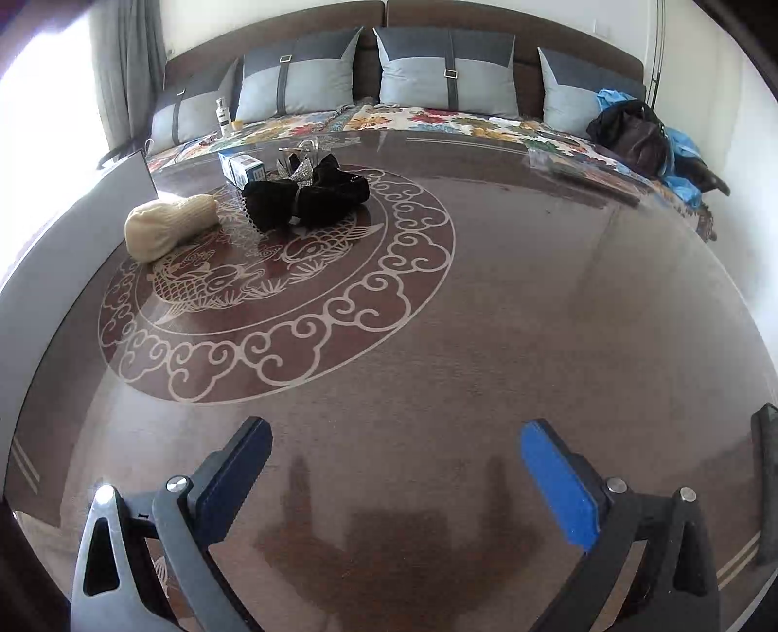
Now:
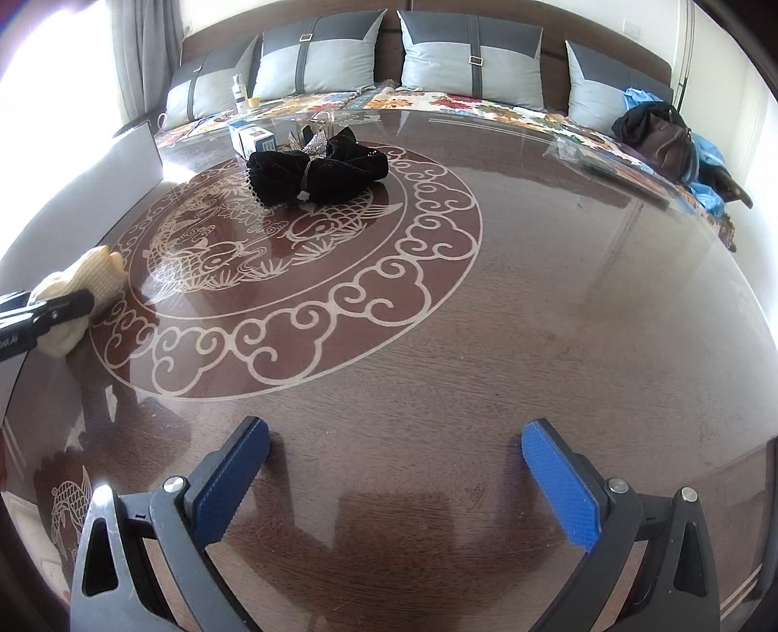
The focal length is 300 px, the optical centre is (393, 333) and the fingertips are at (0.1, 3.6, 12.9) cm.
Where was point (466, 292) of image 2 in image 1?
[442, 298]
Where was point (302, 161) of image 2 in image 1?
[292, 189]
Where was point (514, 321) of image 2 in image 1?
[490, 322]
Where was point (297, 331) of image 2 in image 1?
[298, 340]
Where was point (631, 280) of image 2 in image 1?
[610, 280]
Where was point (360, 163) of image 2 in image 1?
[344, 189]
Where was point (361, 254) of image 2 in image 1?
[349, 271]
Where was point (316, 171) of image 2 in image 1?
[305, 198]
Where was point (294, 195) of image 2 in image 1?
[286, 220]
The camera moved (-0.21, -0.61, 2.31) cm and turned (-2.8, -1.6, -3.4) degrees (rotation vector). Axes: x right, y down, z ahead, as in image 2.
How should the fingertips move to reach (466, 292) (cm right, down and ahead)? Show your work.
Same point in image 1: (442, 298)
Lens distortion: small
Corrected for the turn = (442, 298) rotated by (2.8, 1.6, 3.4) degrees = (453, 286)
Shift in x = 453 - 466 = -13 px
Pixels from centre = 453 - 393 = 60 px
Depth = (focal length × move right - pixels from centre × move ahead) / shift = (300 × (-0.21) - 60 × 2.31) / (-13) = (-63 - 138.6) / (-13) = -201.6 / (-13) = 15.5 cm
Right of the camera = (x - centre x) × depth / focal length = (466 - 393) × 15.5 / 300 = 3.8 cm
Down from the camera = (y - centre y) × depth / focal length = (292 - 333) × 15.5 / 300 = -2.1 cm
Offset = (right, down, depth) - fingertips = (3.8, -2.1, 15.5) - (0.1, 3.6, 12.9) = (3.7, -5.7, 2.6) cm
Would closing now pinch that exact spot? no
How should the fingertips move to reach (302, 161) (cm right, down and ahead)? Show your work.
Same point in image 1: (292, 189)
Lens distortion: too large to triangulate
Depth by eye ≈ 18.6 cm
Right of the camera ≈ -6.7 cm
Down from the camera ≈ -12.6 cm
Offset = (right, down, depth) - fingertips = (-6.7, -12.6, 18.6) - (0.1, 3.6, 12.9) = (-6.8, -16.2, 5.7) cm
Would closing now pinch that exact spot? no
